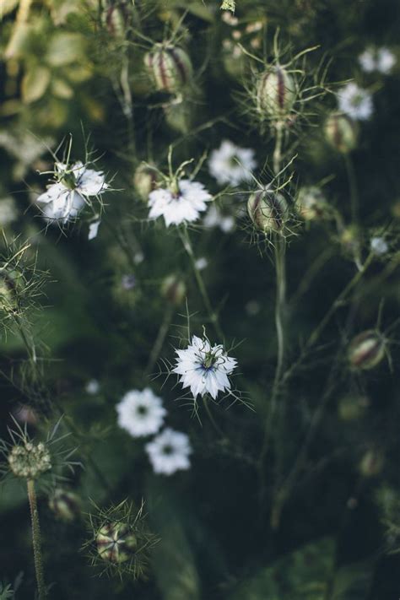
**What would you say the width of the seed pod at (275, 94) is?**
Roughly 2.0 cm

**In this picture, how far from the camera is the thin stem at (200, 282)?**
Roughly 45.4 cm

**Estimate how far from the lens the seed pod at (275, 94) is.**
Roughly 42.6 cm

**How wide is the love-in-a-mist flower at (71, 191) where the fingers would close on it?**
Roughly 3.4 cm

